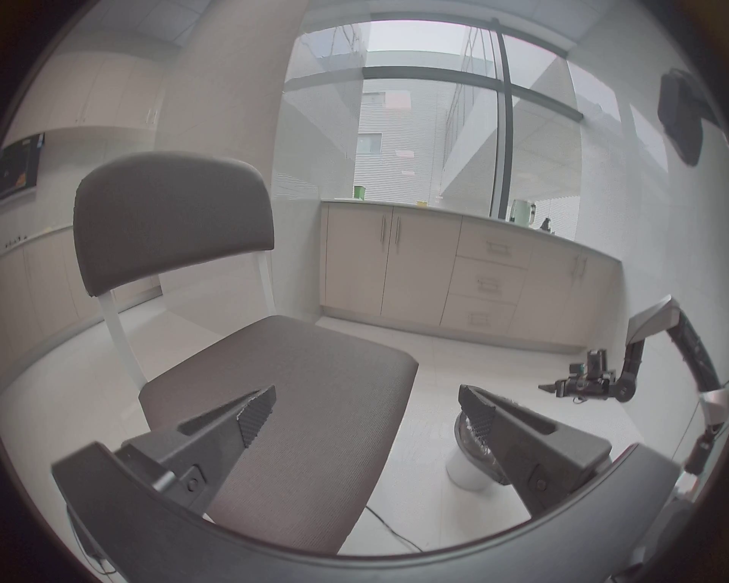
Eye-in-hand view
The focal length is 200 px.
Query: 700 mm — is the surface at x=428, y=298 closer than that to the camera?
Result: Nope.
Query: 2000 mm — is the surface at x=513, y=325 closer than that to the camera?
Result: Yep.
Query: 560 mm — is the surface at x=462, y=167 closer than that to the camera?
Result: Nope.
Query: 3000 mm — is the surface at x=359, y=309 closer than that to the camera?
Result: Yep.
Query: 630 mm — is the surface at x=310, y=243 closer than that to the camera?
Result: Nope.
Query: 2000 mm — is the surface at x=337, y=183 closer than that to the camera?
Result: Yep.
